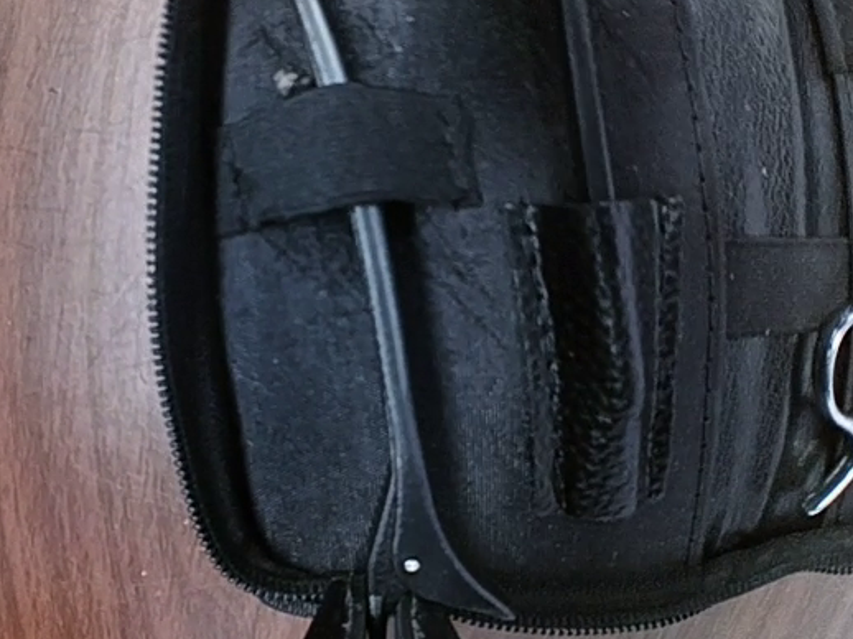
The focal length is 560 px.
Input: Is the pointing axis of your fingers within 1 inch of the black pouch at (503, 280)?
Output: nope
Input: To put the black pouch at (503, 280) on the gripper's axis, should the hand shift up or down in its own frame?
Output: up
